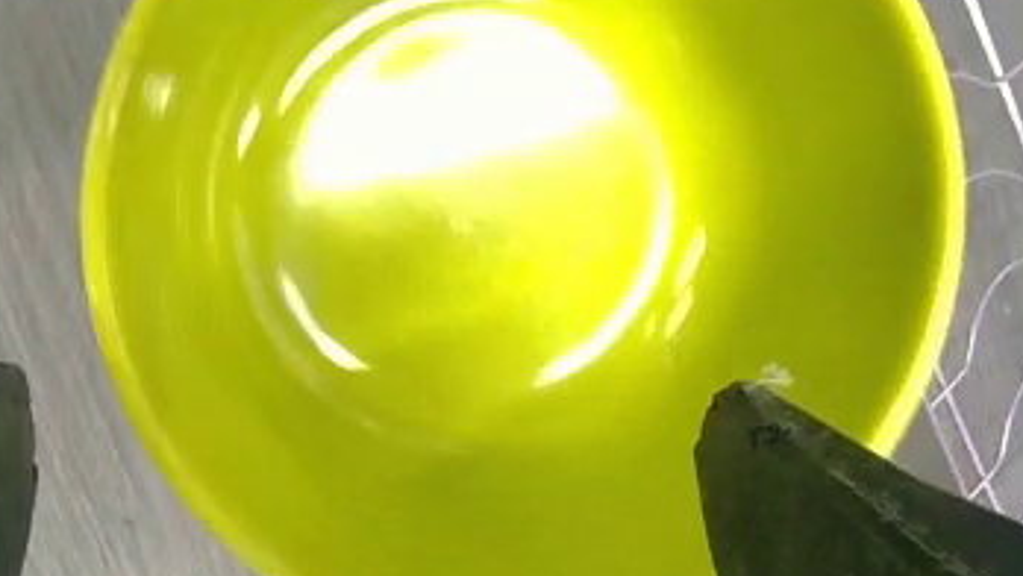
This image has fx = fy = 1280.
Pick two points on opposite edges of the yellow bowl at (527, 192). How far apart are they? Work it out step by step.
Actual size ~ 11.3 cm
Edge pixels: (87, 269), (959, 244)
Size in the image = sqrt((959 - 87)**2 + (269 - 244)**2) = 872 px
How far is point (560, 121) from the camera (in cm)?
20.0
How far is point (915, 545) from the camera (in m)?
0.092
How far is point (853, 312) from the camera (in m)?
0.176
